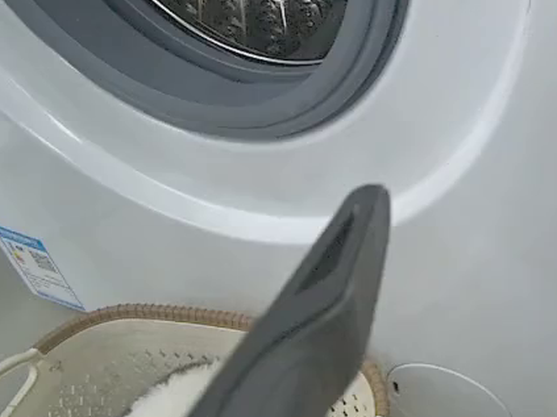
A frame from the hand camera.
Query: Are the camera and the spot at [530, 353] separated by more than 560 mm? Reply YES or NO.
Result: NO
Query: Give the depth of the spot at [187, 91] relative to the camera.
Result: around 514 mm
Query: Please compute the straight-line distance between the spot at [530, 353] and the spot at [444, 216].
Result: around 130 mm
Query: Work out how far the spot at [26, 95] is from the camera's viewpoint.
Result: around 595 mm
